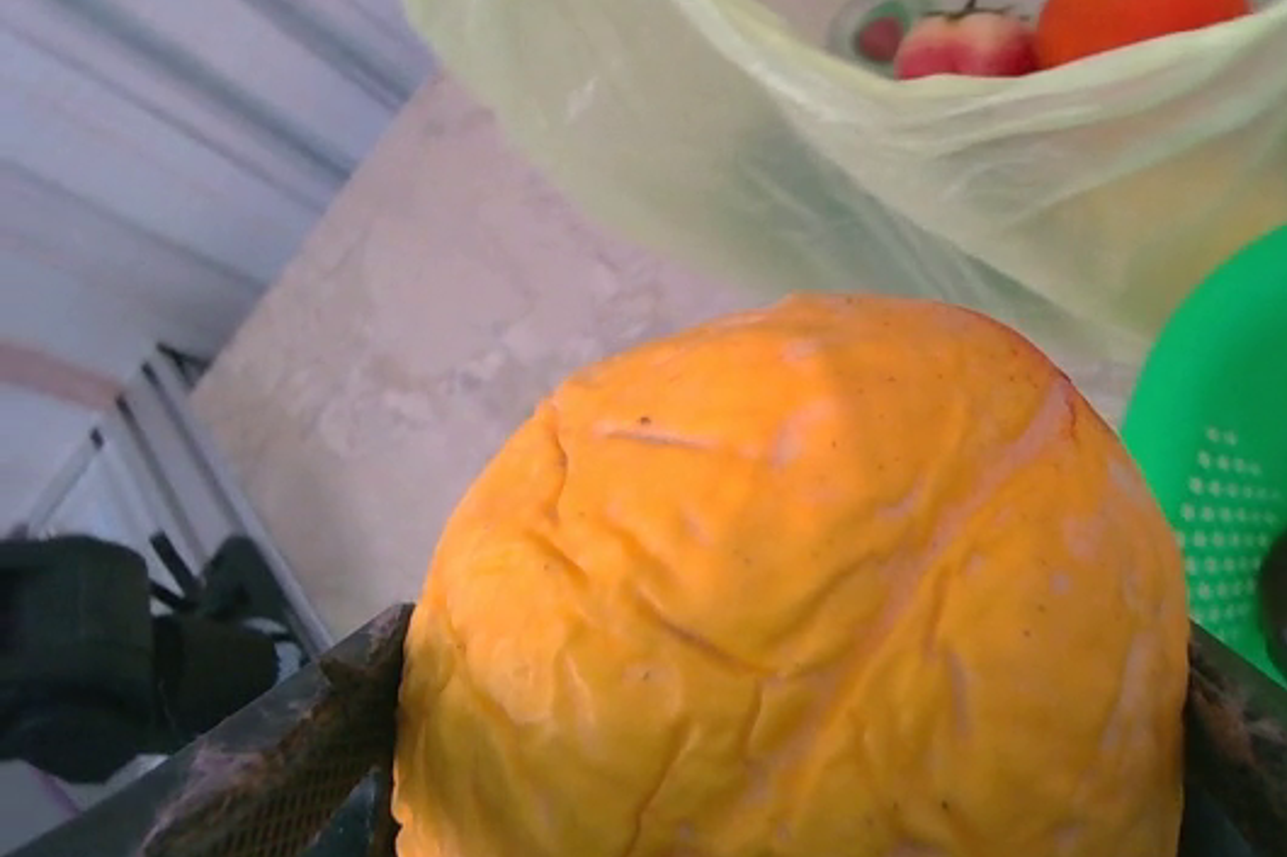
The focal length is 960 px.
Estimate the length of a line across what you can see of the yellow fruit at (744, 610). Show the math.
Actual size ≈ 6.5 cm
Edges: (416, 610), (1183, 610)
Size in the image = 1183 - 416 = 767 px
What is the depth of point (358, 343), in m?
0.571
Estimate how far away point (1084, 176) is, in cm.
20.7
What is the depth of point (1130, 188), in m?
0.226
